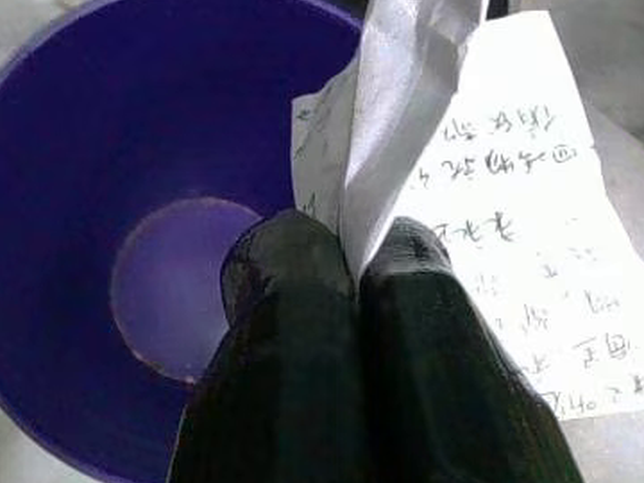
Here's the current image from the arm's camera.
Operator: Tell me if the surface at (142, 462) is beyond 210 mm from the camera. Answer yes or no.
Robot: yes
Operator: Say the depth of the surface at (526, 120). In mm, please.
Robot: 120 mm
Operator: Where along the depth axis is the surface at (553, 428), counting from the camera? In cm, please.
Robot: 6.6 cm
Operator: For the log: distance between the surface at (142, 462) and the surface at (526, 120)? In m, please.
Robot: 0.306 m
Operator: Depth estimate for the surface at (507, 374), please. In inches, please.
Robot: 2.6 in
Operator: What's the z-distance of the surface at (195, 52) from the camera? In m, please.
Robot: 0.425 m
